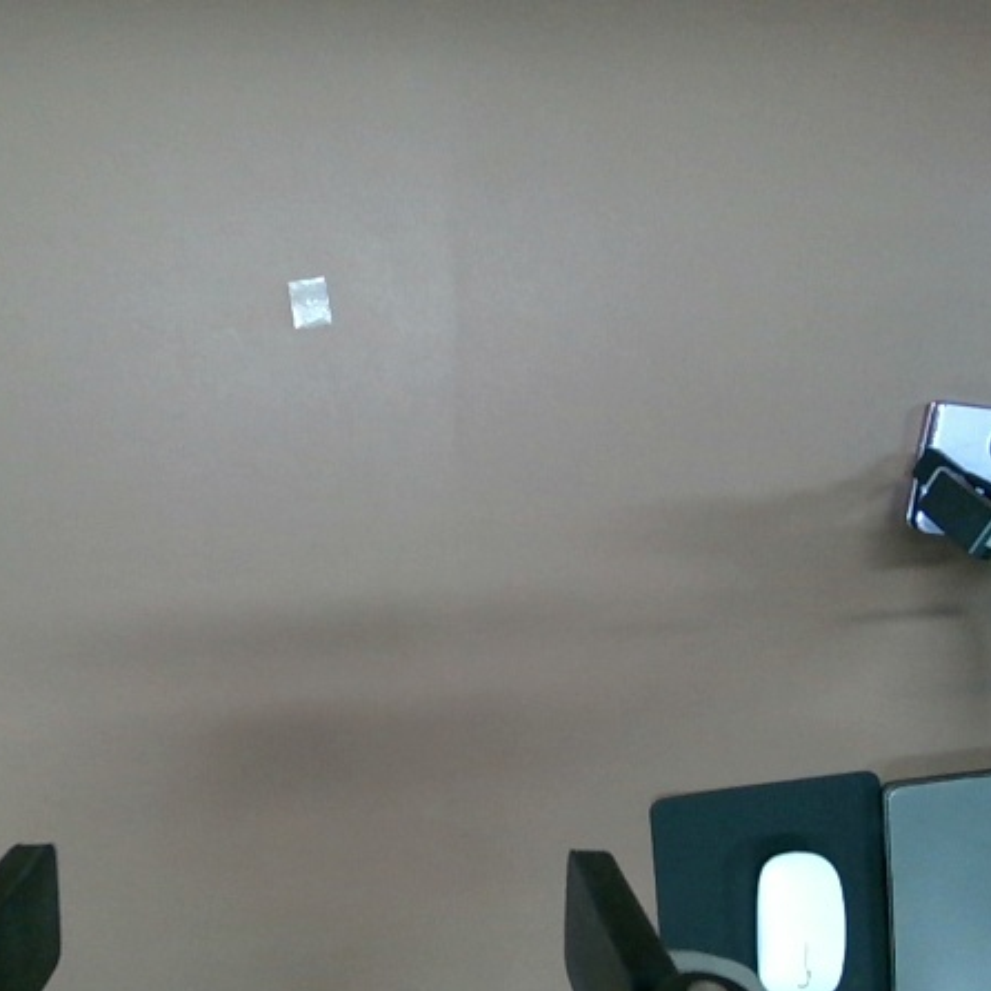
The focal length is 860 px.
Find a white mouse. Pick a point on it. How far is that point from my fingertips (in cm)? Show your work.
Where the fingertips would meet: pixel (315, 868), depth ≈ 16.4 cm
White mouse: pixel (798, 883), depth ≈ 58.6 cm
Forward = object depth - fingertip depth = 58.6 - 16.4 = 42.2 cm
Right of the fingertips ≈ 30.5 cm
Down from the fingertips ≈ 17.1 cm
Straight-line distance = sqrt(forward^2 + right^2 + down^2) = sqrt(42.2^2 + 30.5^2 + 17.1^2) = 54.8 cm
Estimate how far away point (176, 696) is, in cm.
58.3
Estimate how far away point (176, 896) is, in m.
0.60
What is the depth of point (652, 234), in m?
0.54
